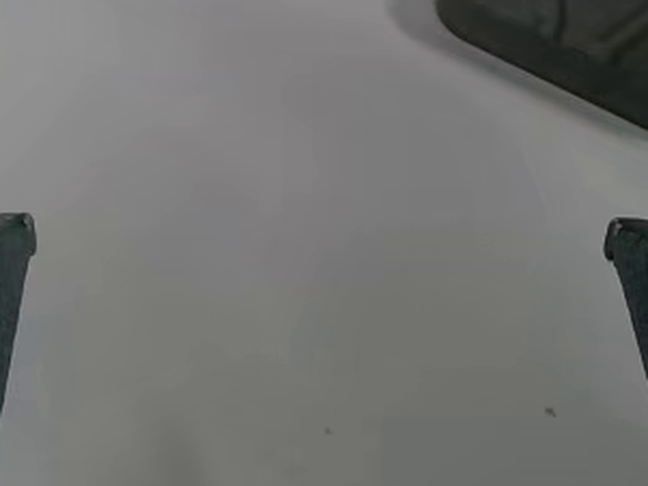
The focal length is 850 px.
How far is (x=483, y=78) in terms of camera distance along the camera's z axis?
0.231 meters

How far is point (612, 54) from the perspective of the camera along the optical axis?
0.764ft

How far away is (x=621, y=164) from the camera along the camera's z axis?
8.86 inches

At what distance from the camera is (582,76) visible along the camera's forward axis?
231 mm

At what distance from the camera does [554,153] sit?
22.3cm

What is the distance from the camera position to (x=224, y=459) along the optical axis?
167mm

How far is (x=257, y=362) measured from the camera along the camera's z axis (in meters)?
0.179

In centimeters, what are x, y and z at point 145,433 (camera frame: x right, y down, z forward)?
(-3.5, 3.7, 16.5)

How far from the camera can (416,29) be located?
23.6 cm

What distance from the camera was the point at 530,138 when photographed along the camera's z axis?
0.224 metres
